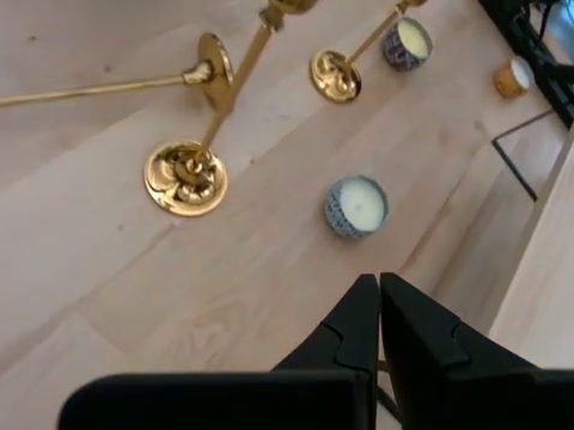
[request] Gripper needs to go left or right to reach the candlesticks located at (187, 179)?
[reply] left
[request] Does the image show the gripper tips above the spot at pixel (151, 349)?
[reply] yes
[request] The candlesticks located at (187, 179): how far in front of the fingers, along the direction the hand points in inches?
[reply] 8.5
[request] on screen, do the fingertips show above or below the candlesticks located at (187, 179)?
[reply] below
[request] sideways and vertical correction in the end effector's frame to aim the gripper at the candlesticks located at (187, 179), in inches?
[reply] left: 5.4, then down: 0.9
